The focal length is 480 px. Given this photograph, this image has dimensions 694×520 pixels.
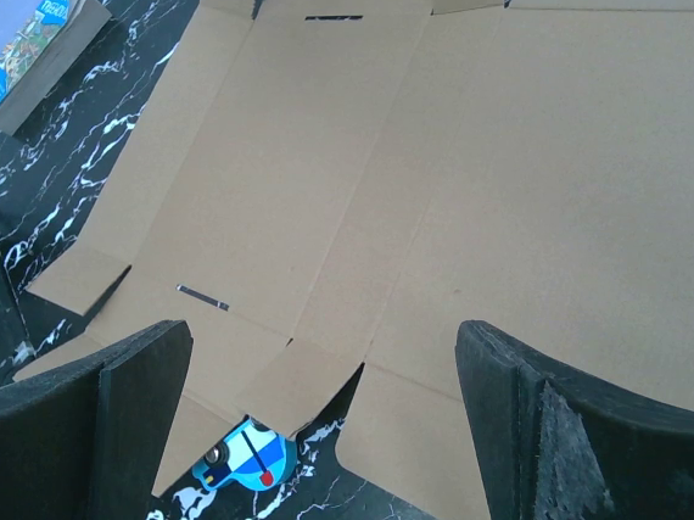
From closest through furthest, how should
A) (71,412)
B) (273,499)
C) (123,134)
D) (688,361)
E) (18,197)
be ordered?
(71,412), (688,361), (273,499), (123,134), (18,197)

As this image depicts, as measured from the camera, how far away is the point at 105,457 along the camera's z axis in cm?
9.3

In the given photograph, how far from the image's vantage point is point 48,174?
0.53 meters

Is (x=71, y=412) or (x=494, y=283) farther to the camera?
(x=494, y=283)

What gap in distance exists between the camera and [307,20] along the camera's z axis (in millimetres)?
422

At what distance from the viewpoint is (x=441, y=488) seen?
0.24 m

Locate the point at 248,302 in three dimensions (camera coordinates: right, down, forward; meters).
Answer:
(-0.070, 0.031, 0.341)

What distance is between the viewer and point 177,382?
0.14m

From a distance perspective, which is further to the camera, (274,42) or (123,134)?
(123,134)

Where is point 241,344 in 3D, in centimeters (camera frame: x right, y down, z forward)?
(-7.3, 5.9, 33.1)

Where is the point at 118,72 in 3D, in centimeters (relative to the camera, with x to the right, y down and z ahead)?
(-25.3, -20.8, 53.3)

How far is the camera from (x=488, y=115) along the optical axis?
0.31 metres

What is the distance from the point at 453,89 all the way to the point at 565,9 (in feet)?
0.28

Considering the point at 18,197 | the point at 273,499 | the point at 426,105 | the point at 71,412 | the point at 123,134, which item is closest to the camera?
the point at 71,412

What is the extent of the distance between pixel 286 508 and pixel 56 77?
1.908ft

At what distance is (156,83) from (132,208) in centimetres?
14.5

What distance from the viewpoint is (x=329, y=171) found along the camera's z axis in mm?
351

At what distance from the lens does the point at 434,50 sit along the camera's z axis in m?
0.35

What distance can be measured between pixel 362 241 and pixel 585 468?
0.25 metres

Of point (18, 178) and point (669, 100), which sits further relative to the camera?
point (18, 178)

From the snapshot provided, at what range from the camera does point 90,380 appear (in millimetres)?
92

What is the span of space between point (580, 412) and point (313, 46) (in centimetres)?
39.4

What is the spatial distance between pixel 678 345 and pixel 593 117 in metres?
0.14
